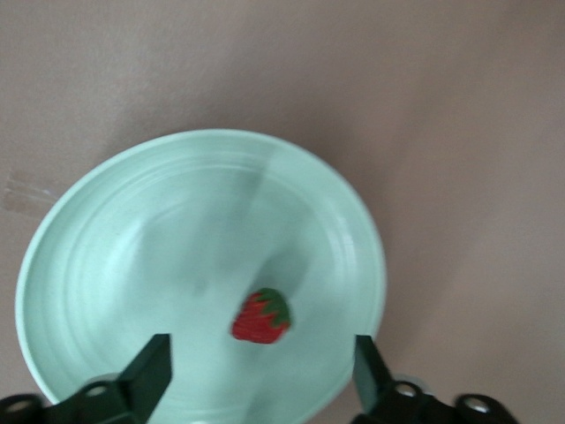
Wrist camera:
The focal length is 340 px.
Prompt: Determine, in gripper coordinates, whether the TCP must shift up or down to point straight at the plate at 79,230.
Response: up

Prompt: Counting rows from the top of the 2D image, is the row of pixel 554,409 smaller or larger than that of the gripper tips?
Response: larger

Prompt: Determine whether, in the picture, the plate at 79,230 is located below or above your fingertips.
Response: above

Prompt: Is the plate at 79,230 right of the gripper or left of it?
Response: left

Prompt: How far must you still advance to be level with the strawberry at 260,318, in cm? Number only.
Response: 3.0

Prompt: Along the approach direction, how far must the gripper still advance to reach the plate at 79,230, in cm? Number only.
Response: 1.6

